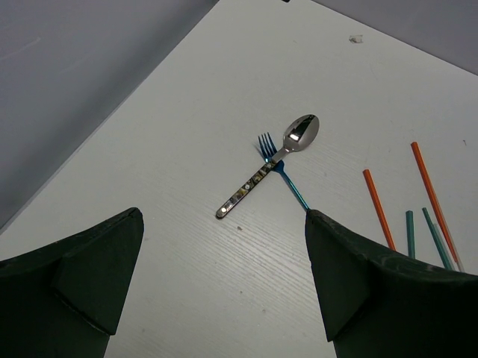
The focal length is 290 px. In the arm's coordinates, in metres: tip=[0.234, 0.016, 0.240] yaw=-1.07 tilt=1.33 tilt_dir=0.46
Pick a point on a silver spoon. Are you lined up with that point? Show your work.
Silver spoon: at (301, 133)
Spot straight below the gripper: (204, 276)
Error right in the picture ≈ 0.131 m
Error up in the picture ≈ 0.201 m
Picture right, in the arm's axes = (cos(yaw), sin(yaw)) = (cos(-1.07), sin(-1.07)) = (0.480, -0.877)
Picture up, in the arm's axes = (-sin(yaw), cos(yaw)) = (0.877, 0.480)
Move = error right × picture right + error up × picture up = 0.131 × (0.480, -0.877) + 0.201 × (0.877, 0.480) = (0.239, -0.018) m
New position = tip + move = (0.234, 0.016) + (0.239, -0.018) = (0.473, -0.002) m
Length of the move = √(0.239² + (-0.018)²) = 0.240 m
Lined up (within 0.02 m)? 0.240 ≥ 0.02, so no
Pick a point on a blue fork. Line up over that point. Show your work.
Blue fork: at (267, 148)
Spot straight below the gripper: (204, 276)
Error right in the picture ≈ 0.084 m
Error up in the picture ≈ 0.183 m
Picture right, in the arm's axes = (cos(yaw), sin(yaw)) = (cos(-1.07), sin(-1.07)) = (0.480, -0.877)
Picture up, in the arm's axes = (-sin(yaw), cos(yaw)) = (0.877, 0.480)
Move = error right × picture right + error up × picture up = 0.084 × (0.480, -0.877) + 0.183 × (0.877, 0.480) = (0.201, 0.014) m
New position = tip + move = (0.234, 0.016) + (0.201, 0.014) = (0.435, 0.030) m
Length of the move = √(0.201² + 0.014²) = 0.201 m
Lined up already (within 0.02 m)? 0.201 ≥ 0.02, so no
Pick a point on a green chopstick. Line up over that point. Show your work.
Green chopstick: at (435, 236)
Spot straight below the gripper: (204, 276)
Error right in the picture ≈ 0.321 m
Error up in the picture ≈ 0.057 m
Picture right, in the arm's axes = (cos(yaw), sin(yaw)) = (cos(-1.07), sin(-1.07)) = (0.480, -0.877)
Picture up, in the arm's axes = (-sin(yaw), cos(yaw)) = (0.877, 0.480)
Move = error right × picture right + error up × picture up = 0.321 × (0.480, -0.877) + 0.057 × (0.877, 0.480) = (0.204, -0.254) m
New position = tip + move = (0.234, 0.016) + (0.204, -0.254) = (0.438, -0.238) m
Length of the move = √(0.204² + (-0.254)²) = 0.326 m
Lined up already (within 0.02 m)? 0.326 ≥ 0.02, so no
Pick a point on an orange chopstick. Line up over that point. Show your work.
Orange chopstick: at (367, 174)
Spot straight below the gripper: (204, 276)
Error right in the picture ≈ 0.234 m
Error up in the picture ≈ 0.147 m
Picture right, in the arm's axes = (cos(yaw), sin(yaw)) = (cos(-1.07), sin(-1.07)) = (0.480, -0.877)
Picture up, in the arm's axes = (-sin(yaw), cos(yaw)) = (0.877, 0.480)
Move = error right × picture right + error up × picture up = 0.234 × (0.480, -0.877) + 0.147 × (0.877, 0.480) = (0.241, -0.135) m
New position = tip + move = (0.234, 0.016) + (0.241, -0.135) = (0.475, -0.119) m
Length of the move = √(0.241² + (-0.135)²) = 0.276 m
Lined up already (within 0.02 m)? 0.276 ≥ 0.02, so no
